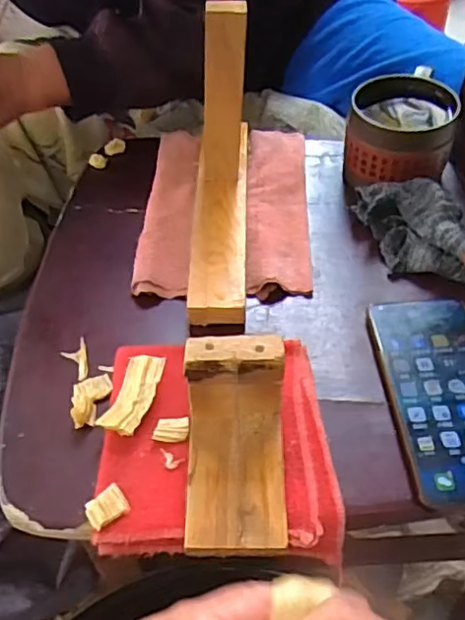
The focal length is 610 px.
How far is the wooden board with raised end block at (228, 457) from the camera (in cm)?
36.7
